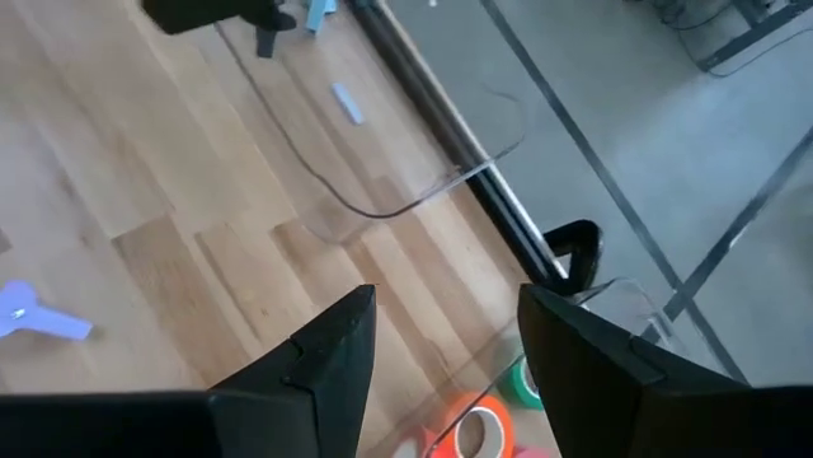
I'm trying to aim at the orange tape roll at [489, 409] — tell me the sideways and up/down shift. Reply in plain English.
To aim the arm at the orange tape roll at [489, 409], jog it 0.047 m right and 0.184 m down.
Tell me whether the green roll at [517, 387] sits left of the fingers. Reply YES or NO.
NO
How far ahead along the tool axis is the orange tape roll at [489, 409] from the TCP? Reply in plain English.
The fingertips would come level with the orange tape roll at [489, 409] after a forward move of 0.150 m.
How far forward along the gripper's axis does the green roll at [517, 387] sit relative to the gripper's fingertips? Reply in plain English.
The axial distance from the jaws to the green roll at [517, 387] is 0.170 m.
